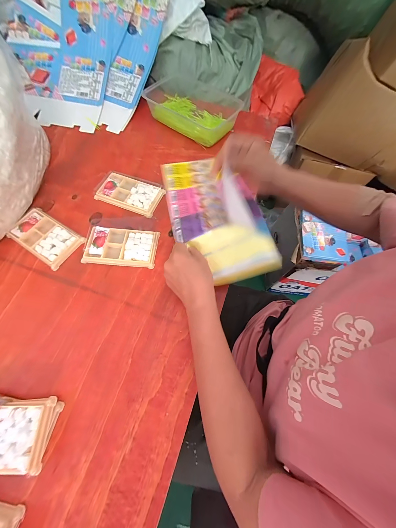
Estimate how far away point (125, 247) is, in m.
0.369
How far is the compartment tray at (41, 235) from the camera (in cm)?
37.8
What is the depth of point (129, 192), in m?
0.417
